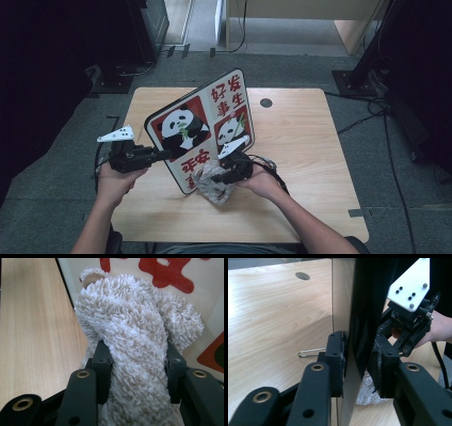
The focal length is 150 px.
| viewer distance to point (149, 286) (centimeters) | 8 |
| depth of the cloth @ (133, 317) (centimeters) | 8 |
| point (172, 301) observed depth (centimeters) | 8 |
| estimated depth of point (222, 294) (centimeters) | 8 |
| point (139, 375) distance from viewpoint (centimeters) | 7 |
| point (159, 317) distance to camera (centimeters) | 8 |
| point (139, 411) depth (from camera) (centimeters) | 7 |
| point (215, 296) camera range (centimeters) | 8 |
